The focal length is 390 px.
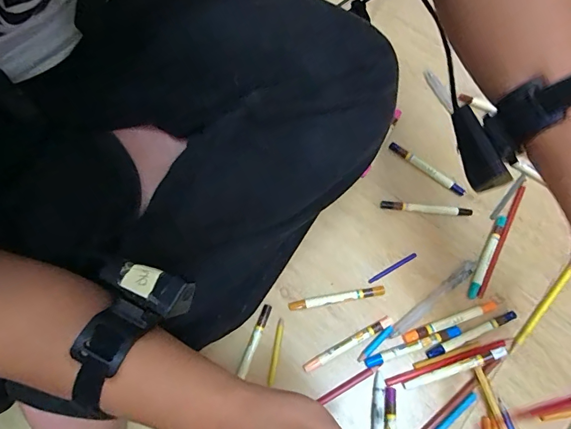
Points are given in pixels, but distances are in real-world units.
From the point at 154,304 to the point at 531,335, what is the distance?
0.395m

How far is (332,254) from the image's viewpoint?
18.48 inches

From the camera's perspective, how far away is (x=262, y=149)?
36.8 centimetres

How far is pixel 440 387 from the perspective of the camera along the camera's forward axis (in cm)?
41.8

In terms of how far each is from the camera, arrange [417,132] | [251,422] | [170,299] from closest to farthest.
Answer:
[251,422] < [170,299] < [417,132]

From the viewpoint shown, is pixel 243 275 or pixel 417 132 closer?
pixel 243 275

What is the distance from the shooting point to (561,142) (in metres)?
0.265

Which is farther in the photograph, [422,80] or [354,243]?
[422,80]

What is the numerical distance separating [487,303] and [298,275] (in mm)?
216

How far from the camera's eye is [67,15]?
1.090 ft

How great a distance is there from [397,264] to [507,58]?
0.822ft

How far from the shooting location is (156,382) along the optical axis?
270 mm

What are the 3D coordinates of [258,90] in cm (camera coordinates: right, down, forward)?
(-2.6, -11.7, 37.1)

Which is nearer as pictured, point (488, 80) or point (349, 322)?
point (488, 80)

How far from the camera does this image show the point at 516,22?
0.272 meters

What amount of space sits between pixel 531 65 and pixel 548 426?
36.3cm

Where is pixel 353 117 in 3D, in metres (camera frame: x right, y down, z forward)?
(0.064, -0.091, 0.371)

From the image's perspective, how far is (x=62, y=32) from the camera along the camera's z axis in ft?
1.117

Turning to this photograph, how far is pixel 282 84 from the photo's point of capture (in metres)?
0.373

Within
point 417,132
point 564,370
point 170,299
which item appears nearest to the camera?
point 170,299

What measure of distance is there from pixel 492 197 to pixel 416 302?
0.539 ft

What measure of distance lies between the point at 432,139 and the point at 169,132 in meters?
0.328

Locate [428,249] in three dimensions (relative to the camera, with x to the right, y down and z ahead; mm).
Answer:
(169, 42, 466)
